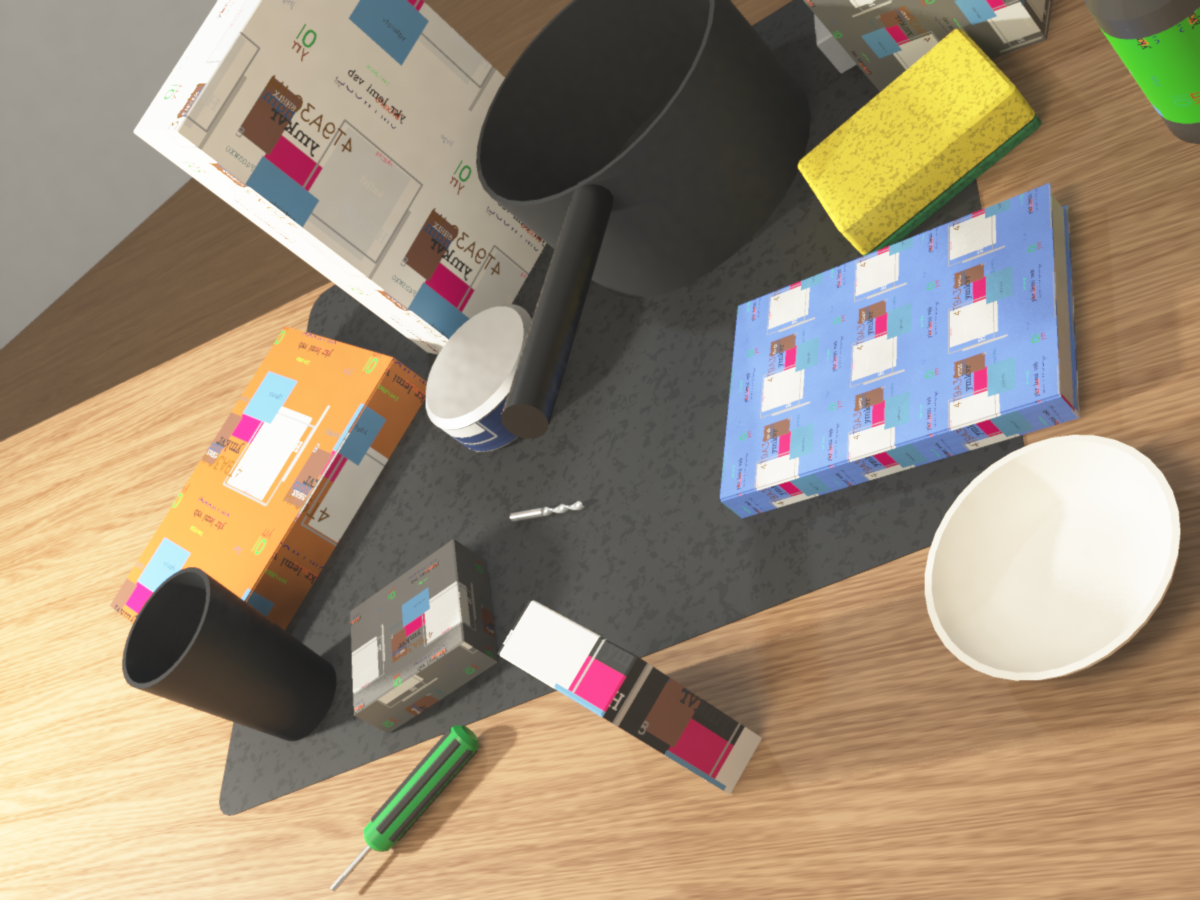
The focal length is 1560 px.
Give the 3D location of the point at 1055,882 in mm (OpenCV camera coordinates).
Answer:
(162, 154, 556)

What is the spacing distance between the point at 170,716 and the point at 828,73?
569 millimetres

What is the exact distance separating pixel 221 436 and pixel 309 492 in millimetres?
144

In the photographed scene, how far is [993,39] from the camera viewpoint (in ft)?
2.584

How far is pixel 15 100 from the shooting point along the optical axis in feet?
11.287

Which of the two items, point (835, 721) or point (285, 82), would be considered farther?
point (285, 82)

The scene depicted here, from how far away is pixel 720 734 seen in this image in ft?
2.165

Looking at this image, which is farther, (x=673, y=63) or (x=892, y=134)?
(x=673, y=63)

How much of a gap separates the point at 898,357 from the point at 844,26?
19.9 centimetres

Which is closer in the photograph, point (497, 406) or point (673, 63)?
point (497, 406)

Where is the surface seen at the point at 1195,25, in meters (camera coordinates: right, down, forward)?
(0.239, -0.171, 0.629)

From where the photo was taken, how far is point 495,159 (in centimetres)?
91.2

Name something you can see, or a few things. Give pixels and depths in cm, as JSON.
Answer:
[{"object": "sponge", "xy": [918, 144], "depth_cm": 75.7}, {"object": "box", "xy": [422, 637], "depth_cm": 82.2}]

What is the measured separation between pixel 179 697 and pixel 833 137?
45.5 cm

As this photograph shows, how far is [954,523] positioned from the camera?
0.638 m

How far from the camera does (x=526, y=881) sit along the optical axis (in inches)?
28.53

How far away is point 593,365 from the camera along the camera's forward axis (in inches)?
35.11

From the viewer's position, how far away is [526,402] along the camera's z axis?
0.697 m
